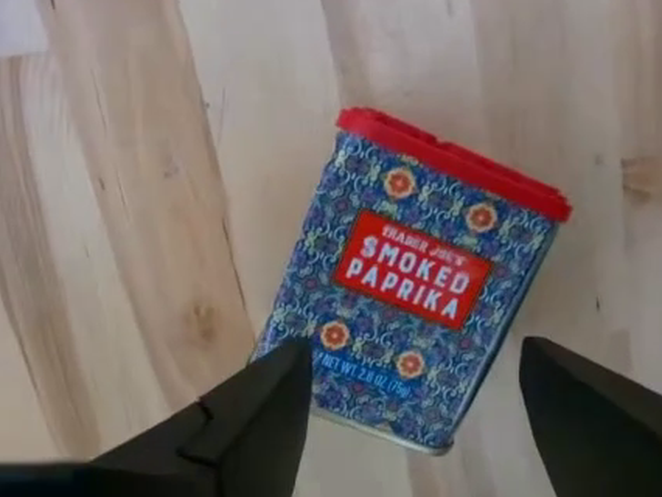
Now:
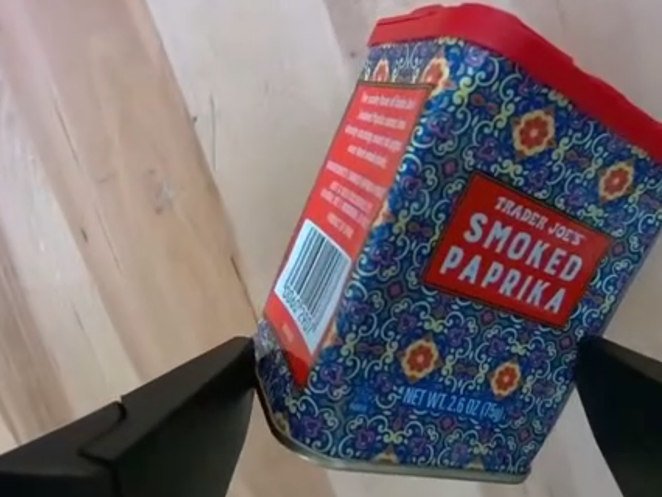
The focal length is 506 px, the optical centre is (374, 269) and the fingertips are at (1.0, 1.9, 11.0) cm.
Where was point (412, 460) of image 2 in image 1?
[329, 408]
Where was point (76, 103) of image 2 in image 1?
[110, 78]
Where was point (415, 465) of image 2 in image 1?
[331, 412]
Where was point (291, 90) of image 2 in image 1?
[289, 93]
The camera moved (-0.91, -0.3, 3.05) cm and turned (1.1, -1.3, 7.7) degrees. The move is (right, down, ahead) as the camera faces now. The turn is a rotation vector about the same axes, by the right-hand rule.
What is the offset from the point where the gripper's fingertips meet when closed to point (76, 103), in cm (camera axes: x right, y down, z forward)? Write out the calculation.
Match in image 1: (110, 78)
Lens distortion: small
Without the rotation = (110, 78) rotated by (-1.1, 1.3, -7.7) degrees = (104, 127)
Parallax in x = 104 − 76 = 28 px
Pixels from centre = 104 − 374 = -270 px
Depth = (focal length × move right − pixels from centre × move ahead) ÷ parallax = (506 × (-0.91) − (-270) × 3.05) ÷ 28 = (-460.46 − (-823.5)) ÷ 28 = 363.04 ÷ 28 = 13.0 cm
Right of the camera = (x − centre x) × depth ÷ focal length = (76 − 374) × 13.0 ÷ 506 = -7.7 cm
Down from the camera = (y − centre y) × depth ÷ focal length = (103 − 269) × 13.0 ÷ 506 = -4.3 cm
Offset = (right, down, depth) − fingertips = (-7.7, -4.3, 13.0) − (1.0, 1.9, 11.0) = (-8.7, -6.2, 2.0) cm
Between the fingers? no
